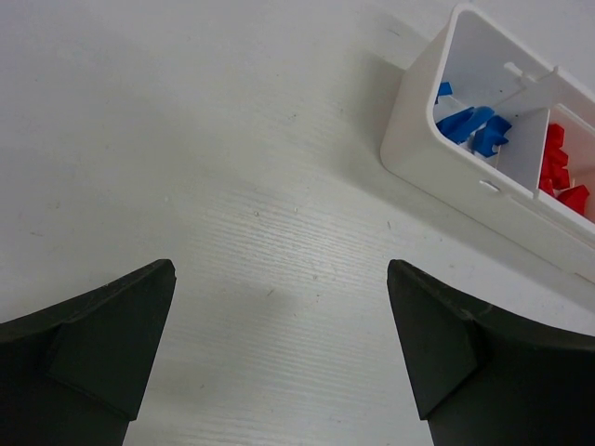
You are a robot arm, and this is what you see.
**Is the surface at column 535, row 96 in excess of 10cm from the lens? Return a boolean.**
true

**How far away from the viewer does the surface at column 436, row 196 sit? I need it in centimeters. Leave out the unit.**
25.7

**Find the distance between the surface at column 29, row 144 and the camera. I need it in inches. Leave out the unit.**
6.9

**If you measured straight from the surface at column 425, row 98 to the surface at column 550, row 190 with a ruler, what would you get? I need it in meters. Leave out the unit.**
0.155

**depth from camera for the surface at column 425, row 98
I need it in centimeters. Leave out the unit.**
19.7

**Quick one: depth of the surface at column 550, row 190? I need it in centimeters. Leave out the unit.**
27.9

